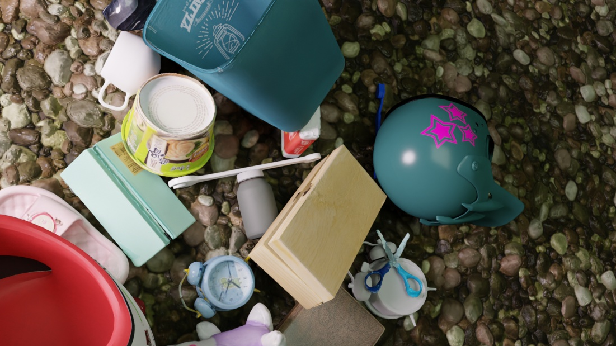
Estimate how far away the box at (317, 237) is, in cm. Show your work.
Endpoints: (367, 172), (281, 287)
True size ≈ 22.4 cm
Size in the image = sqrt((367 - 281)^2 + (287 - 172)^2) = 144 px
Focal length ≈ 510 px
Depth = focal length * true size / size in the image = 510 * 22.4 / 144 = 79.3 cm
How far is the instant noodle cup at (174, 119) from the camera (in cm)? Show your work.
Endpoints: (168, 73), (168, 177)
True size ≈ 15.9 cm
Size in the image = 177 - 73 = 104 px
Depth = focal length * true size / size in the image = 510 * 15.9 / 104 = 78.0 cm
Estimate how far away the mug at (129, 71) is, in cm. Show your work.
Endpoints: (140, 36), (104, 107)
True size ≈ 12.4 cm
Size in the image = sqrt((140 - 104)^2 + (107 - 36)^2) = 80 px
Depth = focal length * true size / size in the image = 510 * 12.4 / 80 = 79.0 cm
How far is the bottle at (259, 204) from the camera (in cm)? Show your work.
Endpoints: (243, 171), (260, 237)
True size ≈ 11.1 cm
Size in the image = sqrt((260 - 243)^2 + (237 - 171)^2) = 68 px
Depth = focal length * true size / size in the image = 510 * 11.1 / 68 = 83.2 cm
